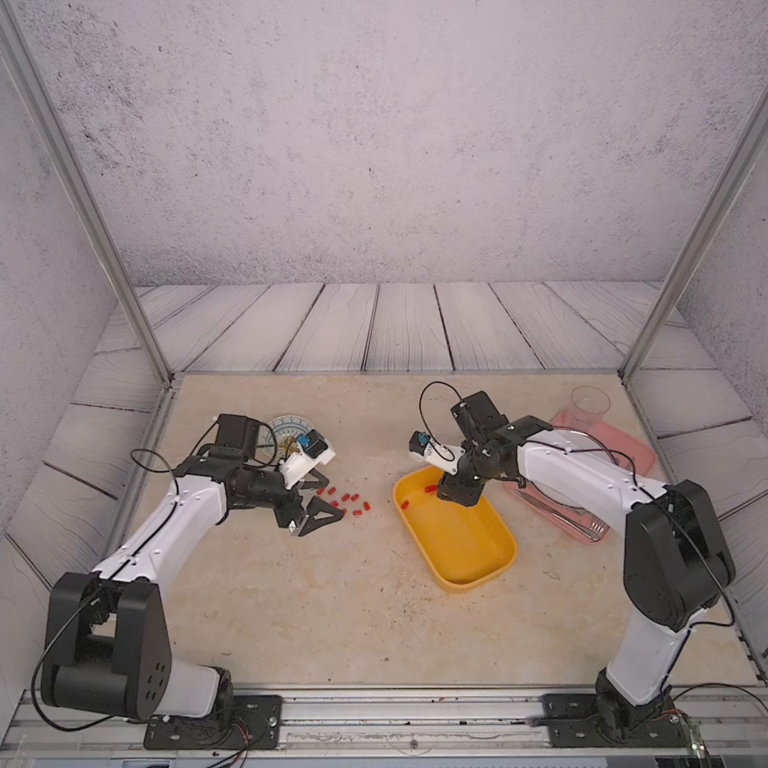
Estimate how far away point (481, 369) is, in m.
1.27
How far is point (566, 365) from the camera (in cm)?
127.3
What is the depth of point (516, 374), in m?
1.24
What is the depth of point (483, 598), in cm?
87.5
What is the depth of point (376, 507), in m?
1.00
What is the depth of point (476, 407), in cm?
74.6
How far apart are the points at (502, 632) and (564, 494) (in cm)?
36.1
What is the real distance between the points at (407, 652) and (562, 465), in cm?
43.8
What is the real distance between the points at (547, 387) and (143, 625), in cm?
102.3
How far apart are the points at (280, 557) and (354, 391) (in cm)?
44.9
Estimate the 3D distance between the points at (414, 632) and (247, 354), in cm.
76.3
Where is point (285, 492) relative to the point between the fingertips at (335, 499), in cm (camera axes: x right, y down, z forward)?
-7.0, -2.4, -7.6
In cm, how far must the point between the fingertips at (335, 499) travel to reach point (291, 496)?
10.7
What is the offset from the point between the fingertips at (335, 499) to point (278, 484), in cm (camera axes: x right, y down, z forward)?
-8.1, -3.7, -7.8
